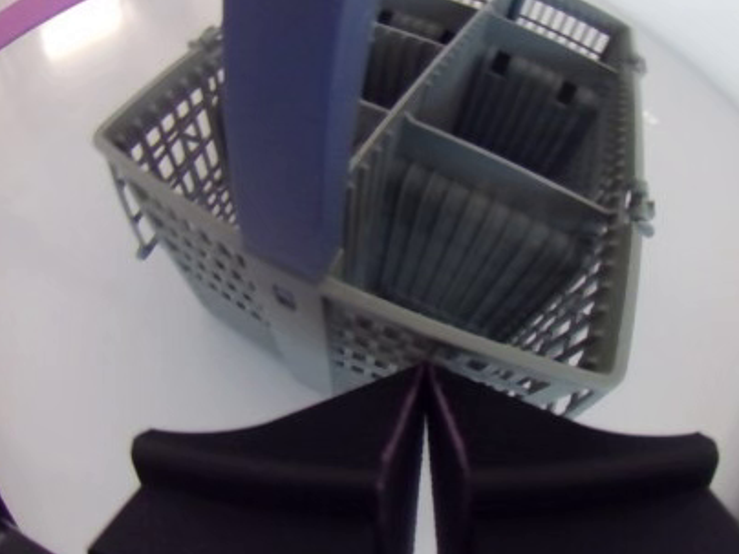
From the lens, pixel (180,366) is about 0.19 m away.
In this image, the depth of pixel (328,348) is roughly 0.13 m.
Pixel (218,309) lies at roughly 0.18 m from the camera.
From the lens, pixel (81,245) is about 0.21 m away.
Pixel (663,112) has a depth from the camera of 0.34 m.
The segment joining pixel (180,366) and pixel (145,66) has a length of 0.27 m.
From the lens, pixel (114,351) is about 0.18 m away.
